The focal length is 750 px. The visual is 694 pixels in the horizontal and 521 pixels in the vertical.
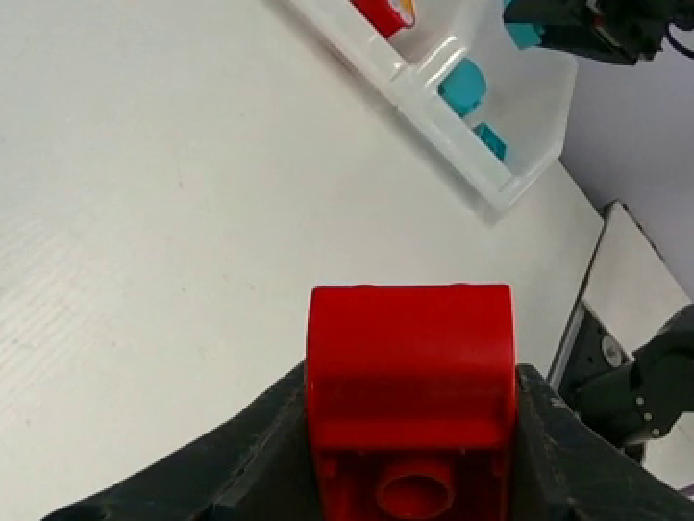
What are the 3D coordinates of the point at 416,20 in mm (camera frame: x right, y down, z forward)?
(56, -191, 604)

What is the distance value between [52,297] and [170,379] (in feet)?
0.214

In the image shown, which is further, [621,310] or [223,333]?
[621,310]

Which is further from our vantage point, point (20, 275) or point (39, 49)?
point (39, 49)

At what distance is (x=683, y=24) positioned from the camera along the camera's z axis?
46.6 cm

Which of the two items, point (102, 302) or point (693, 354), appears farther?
point (693, 354)

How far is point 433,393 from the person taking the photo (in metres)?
0.110

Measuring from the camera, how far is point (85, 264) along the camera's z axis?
37.3 centimetres

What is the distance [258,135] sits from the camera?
1.578 feet

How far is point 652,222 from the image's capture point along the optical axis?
0.789m

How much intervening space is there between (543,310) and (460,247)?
0.101m

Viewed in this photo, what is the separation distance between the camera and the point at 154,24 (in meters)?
0.462

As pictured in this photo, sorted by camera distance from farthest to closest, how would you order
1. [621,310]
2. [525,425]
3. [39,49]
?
[621,310], [39,49], [525,425]

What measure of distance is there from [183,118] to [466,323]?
36.5cm

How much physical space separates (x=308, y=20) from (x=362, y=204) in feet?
0.430

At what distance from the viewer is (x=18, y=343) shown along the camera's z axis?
33.9 cm

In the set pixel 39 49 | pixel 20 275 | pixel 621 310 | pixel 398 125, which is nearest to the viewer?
pixel 20 275

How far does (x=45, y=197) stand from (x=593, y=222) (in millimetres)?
527

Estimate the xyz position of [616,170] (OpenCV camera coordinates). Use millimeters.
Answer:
(286, -96, 775)

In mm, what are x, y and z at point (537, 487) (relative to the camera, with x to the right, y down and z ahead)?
(23, 27, 88)

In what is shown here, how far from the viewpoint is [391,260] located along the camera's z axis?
0.514 metres

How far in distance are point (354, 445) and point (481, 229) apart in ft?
1.632

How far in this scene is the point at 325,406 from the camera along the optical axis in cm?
11.3
